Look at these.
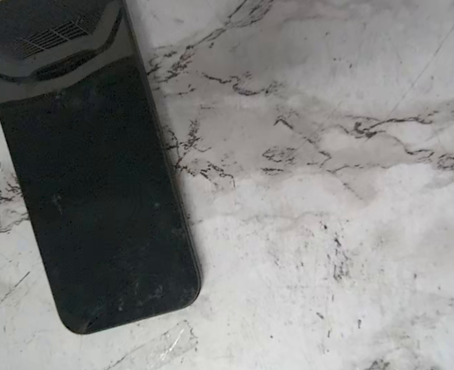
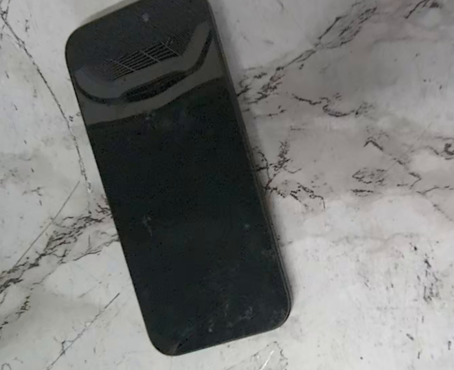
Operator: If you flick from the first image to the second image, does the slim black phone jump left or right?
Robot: right
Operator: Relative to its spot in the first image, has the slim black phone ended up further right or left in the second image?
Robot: right
